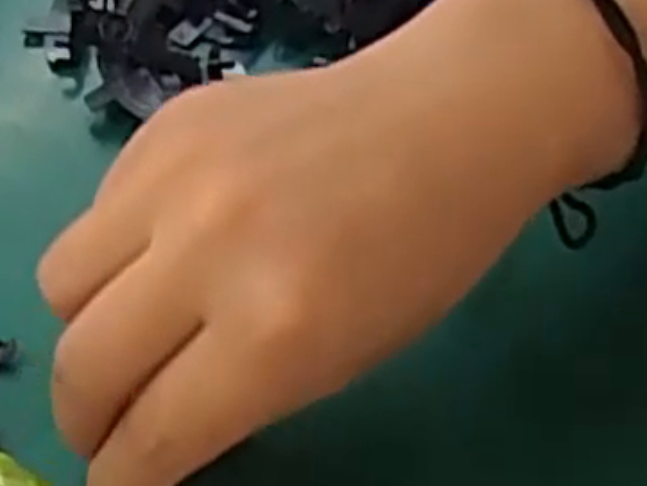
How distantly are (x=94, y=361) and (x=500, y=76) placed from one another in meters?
0.107

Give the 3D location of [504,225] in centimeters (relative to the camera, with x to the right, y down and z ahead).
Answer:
(4.0, -0.4, 28.2)

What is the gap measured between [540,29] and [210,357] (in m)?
0.103

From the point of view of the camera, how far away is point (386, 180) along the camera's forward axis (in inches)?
10.03

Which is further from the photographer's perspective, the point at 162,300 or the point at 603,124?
the point at 603,124

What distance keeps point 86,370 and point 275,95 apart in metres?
0.071

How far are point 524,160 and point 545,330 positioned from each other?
2.98 inches

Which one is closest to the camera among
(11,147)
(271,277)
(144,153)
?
(271,277)

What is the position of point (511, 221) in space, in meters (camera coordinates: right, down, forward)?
(0.042, -0.005, 0.283)

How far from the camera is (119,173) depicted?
26.0 centimetres

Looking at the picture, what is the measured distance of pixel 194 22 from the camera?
41.5 cm

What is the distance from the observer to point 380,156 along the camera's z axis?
10.04 inches

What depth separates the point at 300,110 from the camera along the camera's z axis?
258 mm

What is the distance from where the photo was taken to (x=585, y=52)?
270mm

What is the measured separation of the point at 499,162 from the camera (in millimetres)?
275

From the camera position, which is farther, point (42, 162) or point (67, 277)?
point (42, 162)

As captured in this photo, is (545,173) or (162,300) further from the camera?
(545,173)

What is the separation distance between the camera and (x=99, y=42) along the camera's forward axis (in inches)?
14.70

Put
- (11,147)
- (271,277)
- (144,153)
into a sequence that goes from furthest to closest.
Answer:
(11,147) > (144,153) > (271,277)

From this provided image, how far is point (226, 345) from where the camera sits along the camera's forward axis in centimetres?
23.7

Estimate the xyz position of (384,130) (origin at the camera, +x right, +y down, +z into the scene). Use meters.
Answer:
(0.013, -0.024, 0.258)

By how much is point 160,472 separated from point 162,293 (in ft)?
0.131
